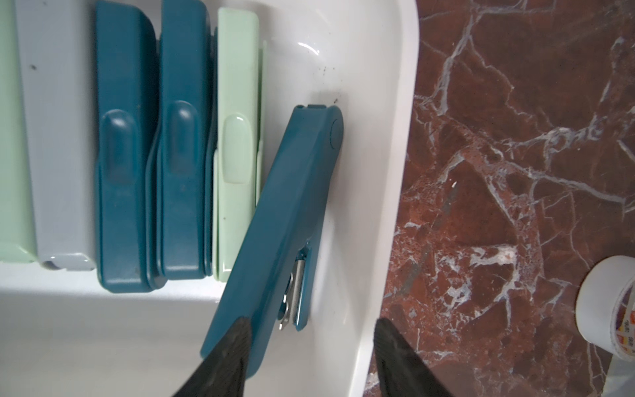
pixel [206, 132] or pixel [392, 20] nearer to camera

Of pixel [206, 132] and pixel [392, 20], the one in front from the camera's view is pixel [392, 20].

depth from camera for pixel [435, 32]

Relative to the camera, pixel [435, 32] sits at a depth of 174 millimetres.

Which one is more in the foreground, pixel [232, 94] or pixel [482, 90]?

Pixel [232, 94] and pixel [482, 90] differ in depth, and the closer of them is pixel [232, 94].

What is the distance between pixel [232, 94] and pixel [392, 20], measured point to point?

From pixel [232, 94] to pixel [392, 20] it is 82 millimetres.

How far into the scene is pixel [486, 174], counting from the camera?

In camera coordinates, pixel [486, 174] has a depth of 196 millimetres.

